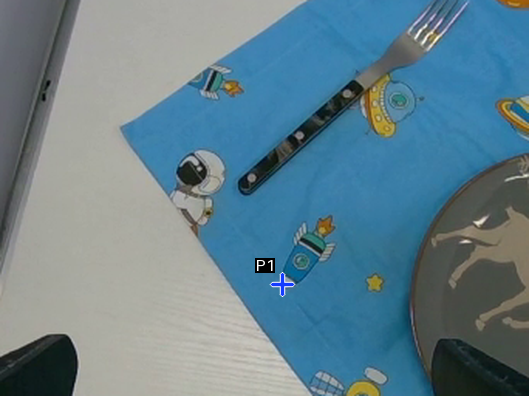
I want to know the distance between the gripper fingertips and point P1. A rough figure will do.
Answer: Approximately 27cm
